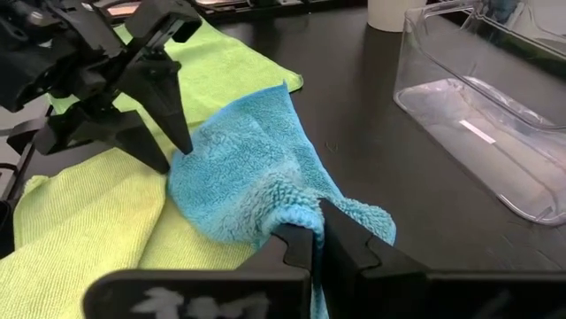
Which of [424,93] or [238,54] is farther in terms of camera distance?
[238,54]

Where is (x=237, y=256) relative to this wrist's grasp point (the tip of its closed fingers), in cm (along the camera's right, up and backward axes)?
(-4.7, -5.8, -12.0)

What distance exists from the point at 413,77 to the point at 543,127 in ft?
0.541

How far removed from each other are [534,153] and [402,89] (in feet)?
0.546

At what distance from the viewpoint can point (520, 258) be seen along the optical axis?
0.229 meters

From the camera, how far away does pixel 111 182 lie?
271 millimetres

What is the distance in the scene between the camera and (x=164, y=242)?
236mm

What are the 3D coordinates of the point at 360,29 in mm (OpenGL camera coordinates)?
(148, 248, -544)

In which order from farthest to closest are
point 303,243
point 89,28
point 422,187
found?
point 422,187 > point 89,28 > point 303,243

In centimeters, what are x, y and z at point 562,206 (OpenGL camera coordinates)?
(25.6, -4.3, -26.0)

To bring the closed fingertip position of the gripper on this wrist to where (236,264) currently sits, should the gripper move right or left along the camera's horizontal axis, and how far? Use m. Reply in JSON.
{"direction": "left", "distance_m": 0.047}

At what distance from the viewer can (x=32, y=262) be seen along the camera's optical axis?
0.706 feet

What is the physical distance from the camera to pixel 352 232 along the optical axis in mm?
75

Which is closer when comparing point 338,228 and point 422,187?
point 338,228

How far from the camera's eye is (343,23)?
22.25 inches

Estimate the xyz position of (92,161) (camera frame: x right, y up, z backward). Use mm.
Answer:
(-195, -2, -291)

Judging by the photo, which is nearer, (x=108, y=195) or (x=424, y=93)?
(x=108, y=195)

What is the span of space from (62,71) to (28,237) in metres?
0.139

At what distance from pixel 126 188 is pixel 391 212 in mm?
243

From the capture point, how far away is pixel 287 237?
0.072m

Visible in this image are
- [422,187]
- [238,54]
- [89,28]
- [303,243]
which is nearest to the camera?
[303,243]

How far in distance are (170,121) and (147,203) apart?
74mm

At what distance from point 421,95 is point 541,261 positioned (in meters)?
0.235

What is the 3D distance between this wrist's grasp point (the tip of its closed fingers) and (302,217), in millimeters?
25

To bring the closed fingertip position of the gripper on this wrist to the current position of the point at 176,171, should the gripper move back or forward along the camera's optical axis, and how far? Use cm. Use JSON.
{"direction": "forward", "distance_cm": 15.0}

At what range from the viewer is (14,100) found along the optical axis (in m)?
0.190

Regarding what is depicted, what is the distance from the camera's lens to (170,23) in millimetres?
213
